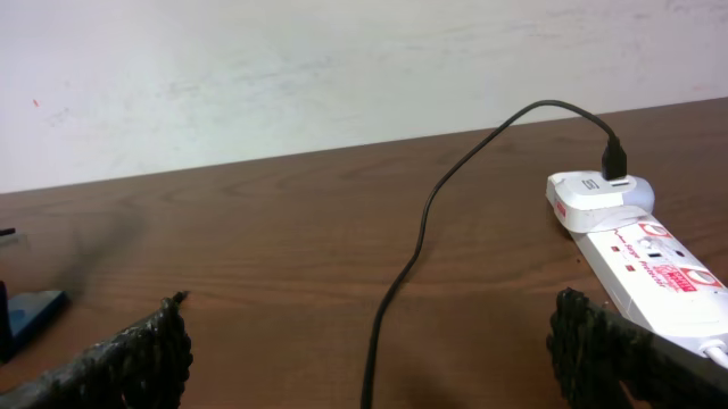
Determine whether the socket at pixel 654,261 is positioned to the right of the gripper in the frame. Yep
How far past the fingertips, in the pointing direction, is the socket at pixel 654,261? 15.8cm
